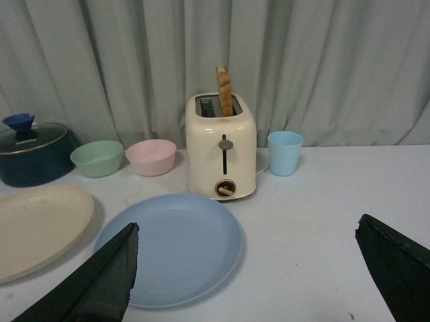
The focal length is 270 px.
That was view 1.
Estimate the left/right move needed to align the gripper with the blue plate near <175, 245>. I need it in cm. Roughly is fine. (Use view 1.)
7 cm left.

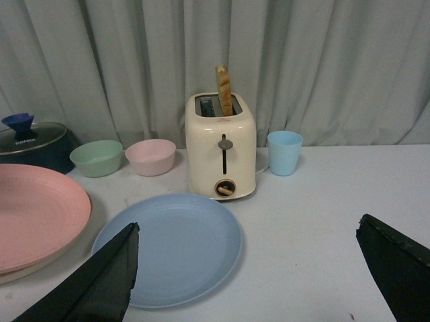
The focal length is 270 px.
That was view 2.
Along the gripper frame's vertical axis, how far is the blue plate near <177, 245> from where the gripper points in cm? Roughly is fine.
26 cm down.

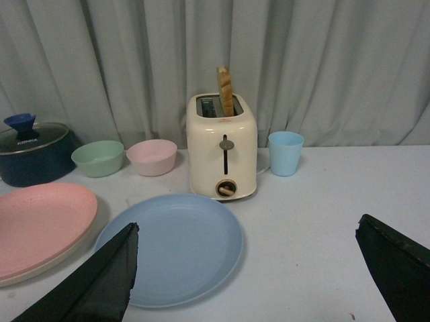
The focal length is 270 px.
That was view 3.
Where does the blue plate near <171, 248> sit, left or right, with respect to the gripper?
Left.

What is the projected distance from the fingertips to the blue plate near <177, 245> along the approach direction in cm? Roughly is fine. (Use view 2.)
23 cm.

